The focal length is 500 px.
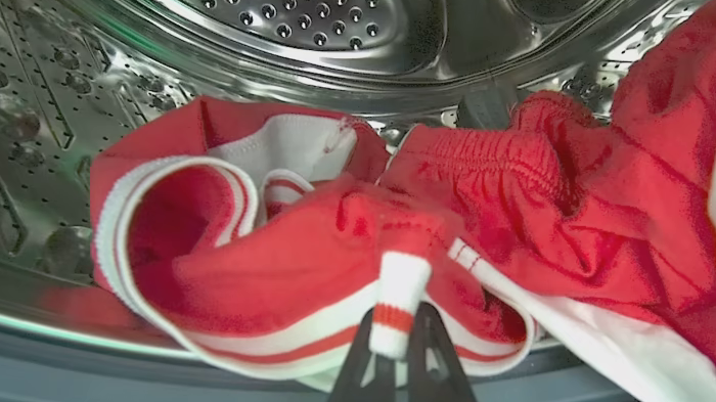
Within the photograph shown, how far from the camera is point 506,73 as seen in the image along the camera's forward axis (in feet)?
1.259

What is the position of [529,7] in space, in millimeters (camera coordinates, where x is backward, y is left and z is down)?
(-355, -123, -139)

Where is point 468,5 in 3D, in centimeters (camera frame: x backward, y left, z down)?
(-36.1, -8.0, -14.1)

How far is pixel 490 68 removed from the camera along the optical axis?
1.238 ft

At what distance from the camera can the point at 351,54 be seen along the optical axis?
1.280ft

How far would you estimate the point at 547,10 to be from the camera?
1.160 ft

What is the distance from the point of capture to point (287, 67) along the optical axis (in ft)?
1.297

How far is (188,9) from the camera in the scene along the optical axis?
368 mm

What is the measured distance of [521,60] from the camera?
37.0 centimetres

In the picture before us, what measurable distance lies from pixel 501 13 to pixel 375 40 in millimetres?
95

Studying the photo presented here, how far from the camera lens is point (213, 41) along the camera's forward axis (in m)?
0.381
